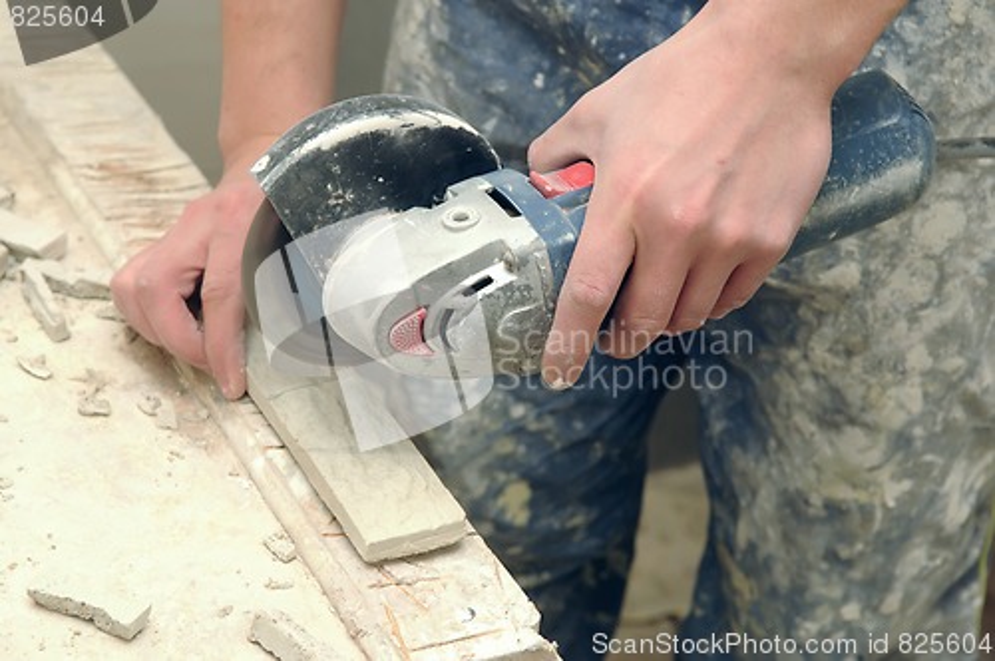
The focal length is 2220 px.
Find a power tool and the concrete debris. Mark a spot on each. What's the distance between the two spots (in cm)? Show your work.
Power tool: at (482, 233), depth ≈ 96.4 cm
Concrete debris: at (96, 614), depth ≈ 97.3 cm
Gap across the image ≈ 23.7 cm
Depth gap = 97.3 − 96.4 = 0.9 cm
Total distance = √(gap across the image² + depth gap²) = √(23.7² + 0.9²) = 23.7 cm
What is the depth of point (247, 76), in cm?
120.4
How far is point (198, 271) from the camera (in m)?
1.15
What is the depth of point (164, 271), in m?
1.14
